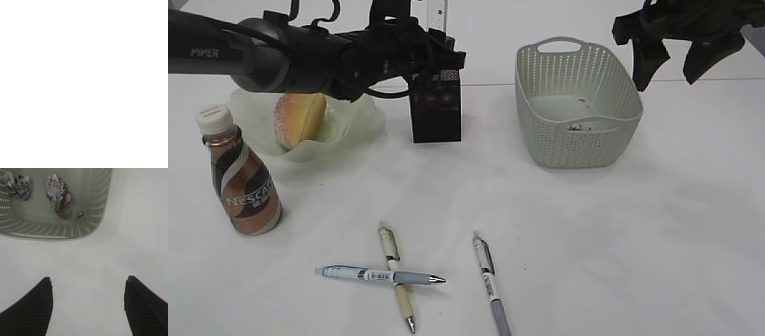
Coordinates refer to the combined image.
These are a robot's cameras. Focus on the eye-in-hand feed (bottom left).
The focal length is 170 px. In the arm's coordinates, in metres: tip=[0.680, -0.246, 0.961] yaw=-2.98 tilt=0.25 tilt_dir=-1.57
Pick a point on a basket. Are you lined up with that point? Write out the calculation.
Basket: at (97, 220)
Where the gripper would land: (82, 242)
Gap right in the image ≈ 0.016 m
Gap up in the image ≈ 0.039 m
Image right, in the arm's axes = (cos(yaw), sin(yaw)) = (cos(-2.98), sin(-2.98)) = (-0.987, -0.161)
Image up, in the arm's axes = (-sin(yaw), cos(yaw)) = (0.161, -0.987)
Move = gap right × image right + gap up × image up = 0.016 × (-0.987, -0.161) + 0.039 × (0.161, -0.987) = (-0.010, -0.041) m
New position = tip + move = (0.680, -0.246) + (-0.010, -0.041) = (0.670, -0.287) m
Distance to move = √((-0.010)² + (-0.041)²) = 0.042 m
Lined up (within 0.02 m)? 0.042 ≥ 0.02, so no
